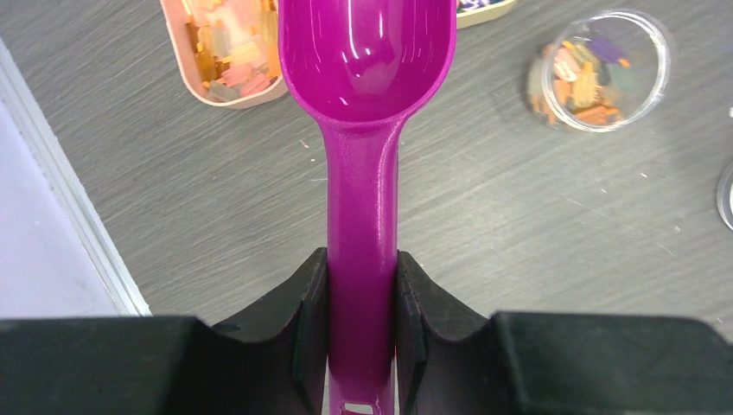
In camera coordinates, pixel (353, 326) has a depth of 11.6 cm.
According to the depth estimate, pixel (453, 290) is 36.1 cm from the camera.
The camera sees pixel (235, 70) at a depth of 34.9 cm.
